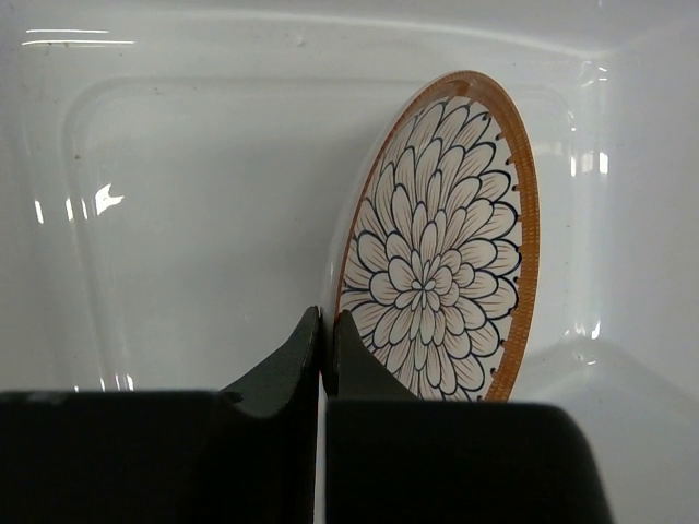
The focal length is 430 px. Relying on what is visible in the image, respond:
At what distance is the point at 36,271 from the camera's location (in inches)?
7.38

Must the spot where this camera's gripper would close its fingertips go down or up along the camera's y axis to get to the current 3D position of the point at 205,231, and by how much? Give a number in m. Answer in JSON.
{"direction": "up", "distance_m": 0.034}

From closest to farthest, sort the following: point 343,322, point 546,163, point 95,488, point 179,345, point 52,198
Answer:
point 95,488 < point 343,322 < point 52,198 < point 179,345 < point 546,163

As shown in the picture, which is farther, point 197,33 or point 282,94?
point 282,94

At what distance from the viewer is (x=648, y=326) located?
0.302m

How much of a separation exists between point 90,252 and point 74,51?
0.287 ft

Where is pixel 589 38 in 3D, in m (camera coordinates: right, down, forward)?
(0.158, -0.148, 0.276)

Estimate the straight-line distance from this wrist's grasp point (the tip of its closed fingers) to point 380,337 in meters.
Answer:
0.040

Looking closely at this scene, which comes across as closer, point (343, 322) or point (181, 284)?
point (343, 322)

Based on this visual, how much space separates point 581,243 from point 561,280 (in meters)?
0.031

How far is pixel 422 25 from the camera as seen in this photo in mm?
237

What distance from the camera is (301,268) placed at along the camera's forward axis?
23.5 centimetres

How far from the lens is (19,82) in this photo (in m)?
0.176

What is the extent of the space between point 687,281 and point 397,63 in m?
0.232

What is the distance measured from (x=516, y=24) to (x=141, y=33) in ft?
0.681

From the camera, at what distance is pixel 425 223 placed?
197mm

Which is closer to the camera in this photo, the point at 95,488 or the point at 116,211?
the point at 95,488

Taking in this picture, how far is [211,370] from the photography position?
227 mm

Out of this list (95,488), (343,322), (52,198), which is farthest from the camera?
(52,198)

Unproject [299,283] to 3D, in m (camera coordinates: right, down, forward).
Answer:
(-0.026, 0.010, 0.236)

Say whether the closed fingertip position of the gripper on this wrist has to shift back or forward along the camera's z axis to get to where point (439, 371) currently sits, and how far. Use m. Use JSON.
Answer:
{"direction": "forward", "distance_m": 0.058}

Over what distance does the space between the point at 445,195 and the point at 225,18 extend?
0.438ft

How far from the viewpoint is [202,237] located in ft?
0.705

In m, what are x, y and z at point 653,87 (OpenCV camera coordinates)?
(0.197, -0.114, 0.272)

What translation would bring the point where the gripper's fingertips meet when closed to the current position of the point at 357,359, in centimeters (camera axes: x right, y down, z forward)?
(0.8, 0.4, -5.1)

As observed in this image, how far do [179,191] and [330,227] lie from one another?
8.0 cm

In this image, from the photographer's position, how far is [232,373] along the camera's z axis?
0.231m
